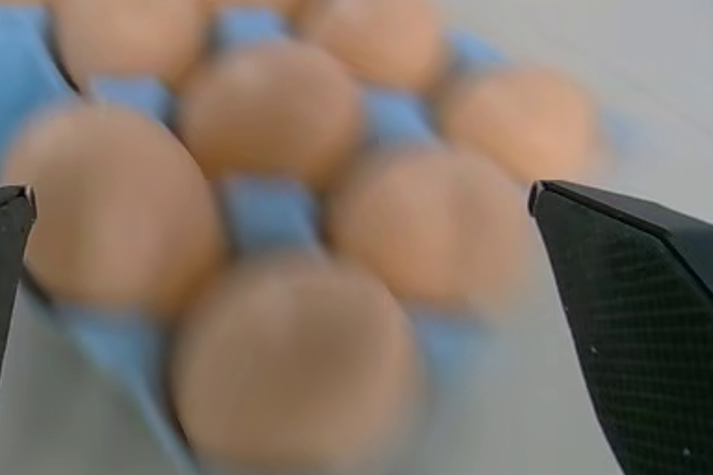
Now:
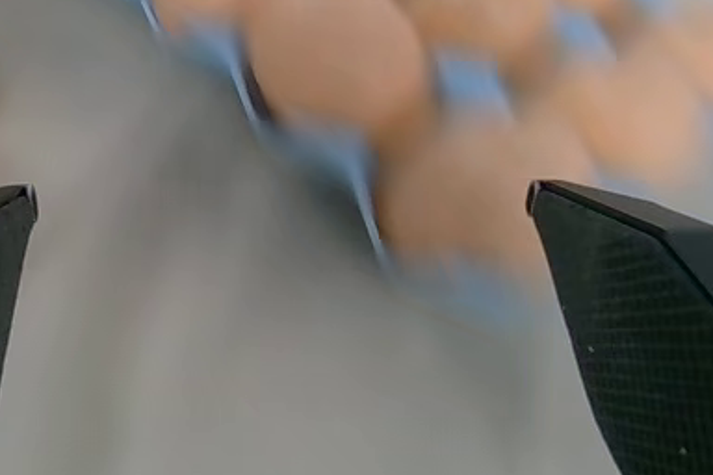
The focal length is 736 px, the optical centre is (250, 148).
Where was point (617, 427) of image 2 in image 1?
on the gripper
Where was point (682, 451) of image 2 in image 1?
on the gripper
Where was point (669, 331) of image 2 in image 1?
on the gripper
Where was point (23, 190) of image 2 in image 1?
on the gripper
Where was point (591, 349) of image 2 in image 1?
on the gripper
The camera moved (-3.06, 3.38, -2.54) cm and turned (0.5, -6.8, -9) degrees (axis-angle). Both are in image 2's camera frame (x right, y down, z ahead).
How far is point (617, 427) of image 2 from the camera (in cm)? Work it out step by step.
Same point in image 1: it moves with the camera, so can't triangulate
Depth: about 8.2 cm
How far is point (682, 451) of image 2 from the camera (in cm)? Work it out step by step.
Same point in image 1: it moves with the camera, so can't triangulate
Depth: about 7.0 cm
